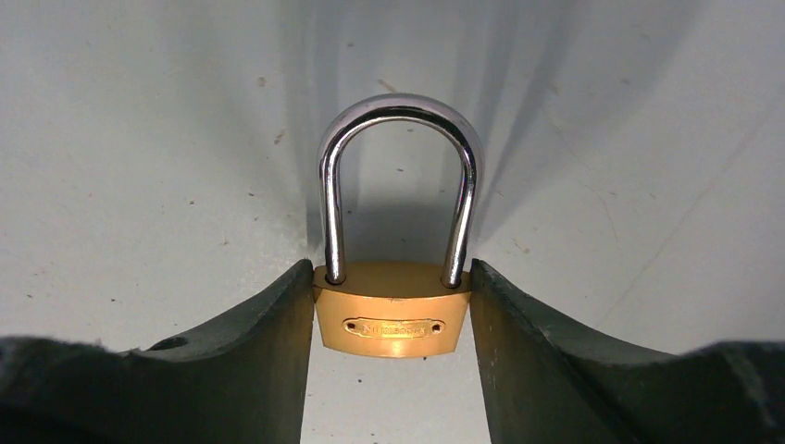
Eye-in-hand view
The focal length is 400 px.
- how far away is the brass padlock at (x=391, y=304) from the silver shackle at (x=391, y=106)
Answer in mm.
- 66 mm
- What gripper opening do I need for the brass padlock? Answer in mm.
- 47 mm
